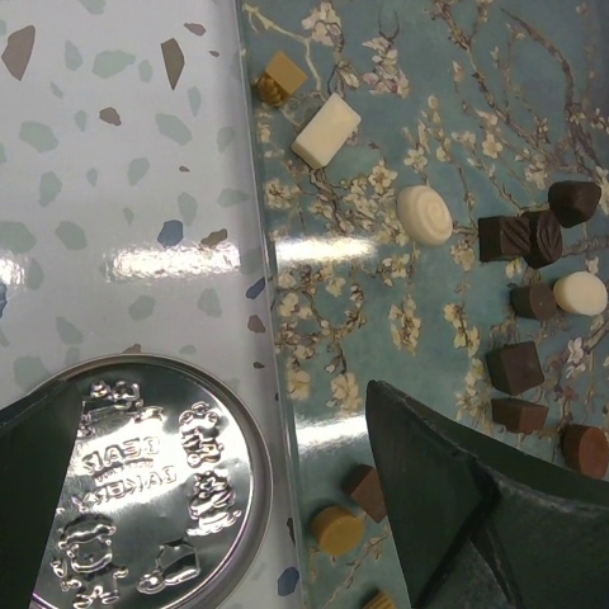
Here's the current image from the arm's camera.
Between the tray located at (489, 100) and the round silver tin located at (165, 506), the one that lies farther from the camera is the tray.
